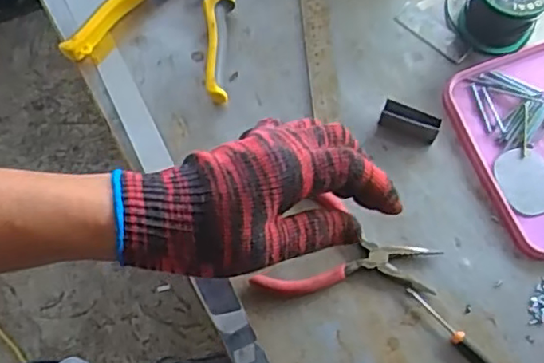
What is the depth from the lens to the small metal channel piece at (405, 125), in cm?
54.3
